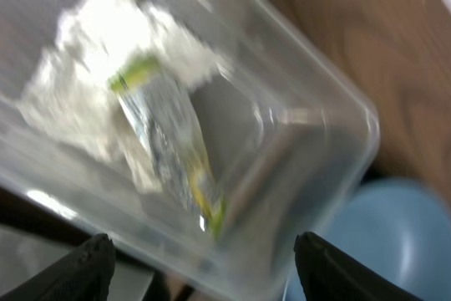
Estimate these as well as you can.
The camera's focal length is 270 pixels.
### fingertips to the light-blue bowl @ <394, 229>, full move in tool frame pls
Go 20.6 centimetres to the right, 13.0 centimetres down and 15.1 centimetres forward.

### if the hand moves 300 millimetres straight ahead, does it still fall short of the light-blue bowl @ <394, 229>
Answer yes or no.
No

